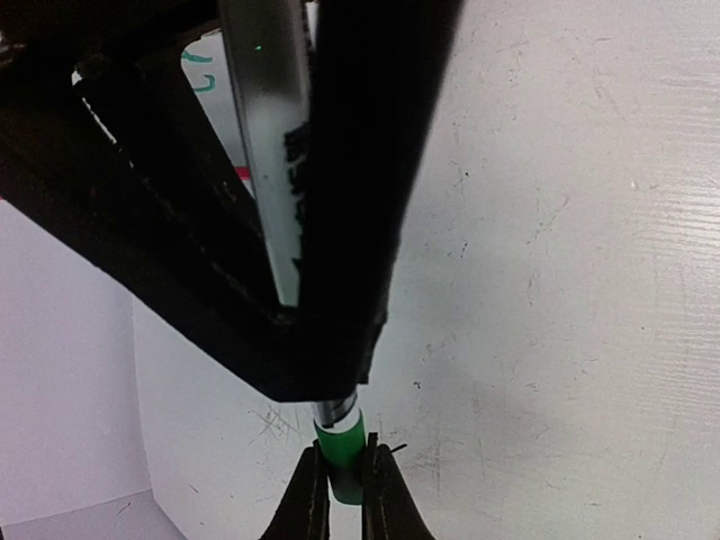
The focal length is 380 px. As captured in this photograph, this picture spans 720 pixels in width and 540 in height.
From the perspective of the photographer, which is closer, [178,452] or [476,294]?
[476,294]

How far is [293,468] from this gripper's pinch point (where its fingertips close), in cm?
24.7

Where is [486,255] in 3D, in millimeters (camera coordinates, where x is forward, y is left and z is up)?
(195, -72, 4)

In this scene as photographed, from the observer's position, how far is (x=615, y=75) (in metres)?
0.144

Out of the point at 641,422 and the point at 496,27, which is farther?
the point at 496,27

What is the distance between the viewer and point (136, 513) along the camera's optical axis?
558 mm

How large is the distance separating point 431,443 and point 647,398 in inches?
5.10

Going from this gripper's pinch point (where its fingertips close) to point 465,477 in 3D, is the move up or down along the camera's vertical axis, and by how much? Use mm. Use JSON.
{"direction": "down", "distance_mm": 78}

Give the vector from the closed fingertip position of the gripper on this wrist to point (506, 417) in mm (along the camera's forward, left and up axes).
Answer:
(92, -85, -33)

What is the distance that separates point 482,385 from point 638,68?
0.619ft

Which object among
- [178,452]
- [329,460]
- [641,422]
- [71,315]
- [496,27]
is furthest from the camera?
[71,315]

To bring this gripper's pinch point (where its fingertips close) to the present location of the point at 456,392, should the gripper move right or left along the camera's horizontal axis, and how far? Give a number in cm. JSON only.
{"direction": "right", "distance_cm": 6.0}

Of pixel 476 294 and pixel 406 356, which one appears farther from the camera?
pixel 406 356

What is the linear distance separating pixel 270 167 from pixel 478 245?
17.5 centimetres

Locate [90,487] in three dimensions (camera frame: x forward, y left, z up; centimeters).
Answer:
(52.0, 49.0, -42.3)

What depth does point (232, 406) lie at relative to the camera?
35.4cm

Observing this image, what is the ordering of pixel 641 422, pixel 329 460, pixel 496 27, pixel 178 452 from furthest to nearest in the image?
pixel 178 452
pixel 496 27
pixel 641 422
pixel 329 460

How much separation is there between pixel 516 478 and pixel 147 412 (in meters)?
0.563

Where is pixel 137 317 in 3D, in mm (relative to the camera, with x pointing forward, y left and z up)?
(525, 328, -84)

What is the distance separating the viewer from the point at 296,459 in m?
0.295

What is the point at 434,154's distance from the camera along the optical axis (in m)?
0.214

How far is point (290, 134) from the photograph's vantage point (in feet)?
0.128

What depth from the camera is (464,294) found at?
20.4 centimetres

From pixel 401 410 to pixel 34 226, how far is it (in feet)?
1.874

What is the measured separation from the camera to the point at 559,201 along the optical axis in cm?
16.9

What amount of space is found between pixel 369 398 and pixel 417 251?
104 millimetres

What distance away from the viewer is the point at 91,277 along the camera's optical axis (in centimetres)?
52.4
